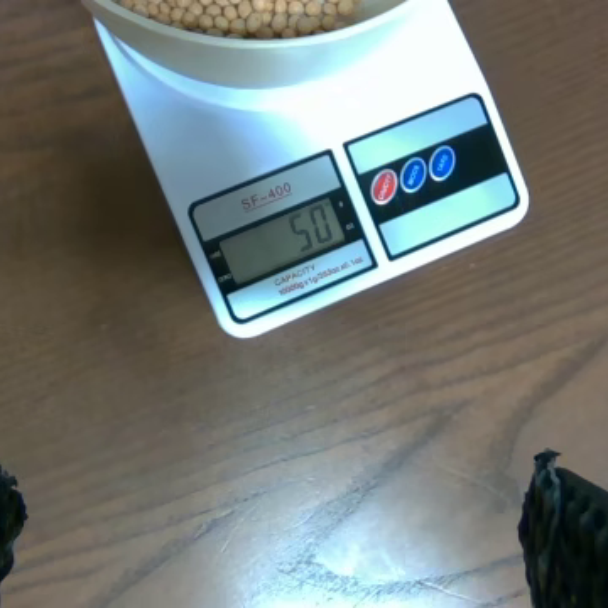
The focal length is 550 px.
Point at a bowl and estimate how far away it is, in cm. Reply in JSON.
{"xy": [230, 61], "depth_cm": 16.5}
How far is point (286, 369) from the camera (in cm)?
24.7
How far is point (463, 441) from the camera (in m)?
0.25
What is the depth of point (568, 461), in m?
0.25
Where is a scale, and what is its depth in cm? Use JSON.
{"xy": [340, 176], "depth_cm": 23.7}
